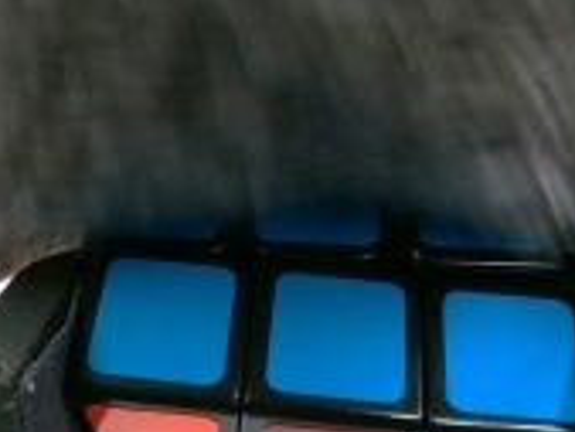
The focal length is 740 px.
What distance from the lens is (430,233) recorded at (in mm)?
91

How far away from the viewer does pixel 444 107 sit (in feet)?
0.289

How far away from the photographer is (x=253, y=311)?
0.086m

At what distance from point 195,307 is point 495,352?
35mm

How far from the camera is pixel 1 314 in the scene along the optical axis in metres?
0.081

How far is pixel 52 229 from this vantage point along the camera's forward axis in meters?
0.089

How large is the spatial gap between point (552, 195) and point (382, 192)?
0.074ft

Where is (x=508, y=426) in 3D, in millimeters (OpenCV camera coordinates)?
(24, 23, 80)

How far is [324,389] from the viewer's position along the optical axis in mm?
81

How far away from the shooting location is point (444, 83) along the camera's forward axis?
0.086 metres

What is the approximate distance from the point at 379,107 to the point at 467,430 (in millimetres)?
38

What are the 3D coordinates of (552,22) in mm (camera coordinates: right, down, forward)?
(28, -20, 82)

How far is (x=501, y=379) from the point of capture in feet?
0.270

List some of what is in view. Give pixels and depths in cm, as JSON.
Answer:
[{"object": "colour-tiled puzzle cube", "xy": [338, 392], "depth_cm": 8.1}]
